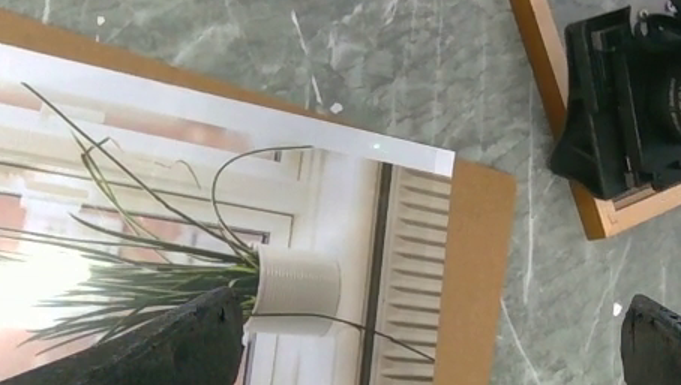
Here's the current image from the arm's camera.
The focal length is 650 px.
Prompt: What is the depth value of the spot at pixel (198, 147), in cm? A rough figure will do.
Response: Roughly 36 cm from the viewpoint.

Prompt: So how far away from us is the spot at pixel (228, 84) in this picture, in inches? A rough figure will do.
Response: It's 15 in away.

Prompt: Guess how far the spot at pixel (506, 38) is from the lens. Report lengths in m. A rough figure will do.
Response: The spot at pixel (506, 38) sits about 0.44 m away.

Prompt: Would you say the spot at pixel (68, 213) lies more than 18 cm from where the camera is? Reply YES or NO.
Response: YES

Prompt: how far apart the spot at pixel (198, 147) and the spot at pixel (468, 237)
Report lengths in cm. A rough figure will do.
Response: 16 cm or so.

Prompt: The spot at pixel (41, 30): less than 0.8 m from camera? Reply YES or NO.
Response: YES

